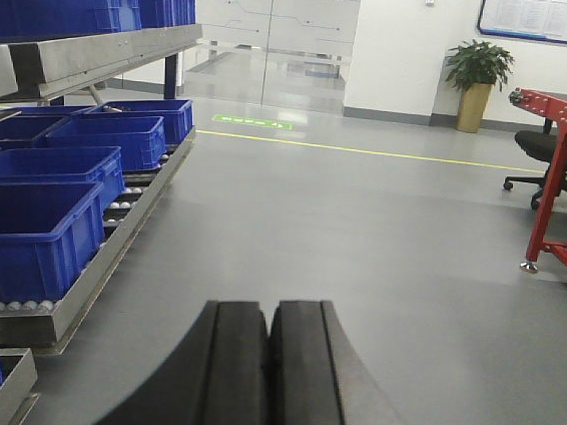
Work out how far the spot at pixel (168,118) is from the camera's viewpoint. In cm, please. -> 233.2 centimetres
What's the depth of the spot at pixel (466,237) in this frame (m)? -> 2.628 metres
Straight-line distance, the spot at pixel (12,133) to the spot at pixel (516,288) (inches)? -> 88.3 inches
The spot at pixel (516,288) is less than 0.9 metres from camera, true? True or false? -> false
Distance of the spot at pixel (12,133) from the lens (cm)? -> 205.4 centimetres
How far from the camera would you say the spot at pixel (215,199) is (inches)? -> 106.4 inches
